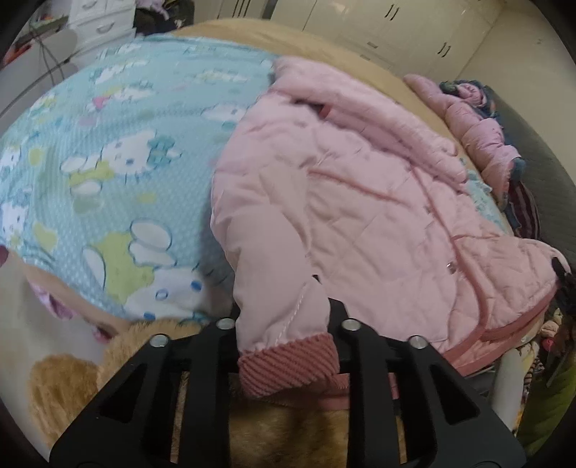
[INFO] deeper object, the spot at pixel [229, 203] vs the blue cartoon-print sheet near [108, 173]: The blue cartoon-print sheet near [108, 173]
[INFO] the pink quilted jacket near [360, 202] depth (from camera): 21.0 cm
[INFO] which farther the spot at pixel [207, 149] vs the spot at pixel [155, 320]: The spot at pixel [207, 149]
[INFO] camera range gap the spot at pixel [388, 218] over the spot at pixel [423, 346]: 15.2 cm
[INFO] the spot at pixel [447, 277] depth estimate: 21.1 cm
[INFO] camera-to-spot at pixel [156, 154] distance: 18.7 cm
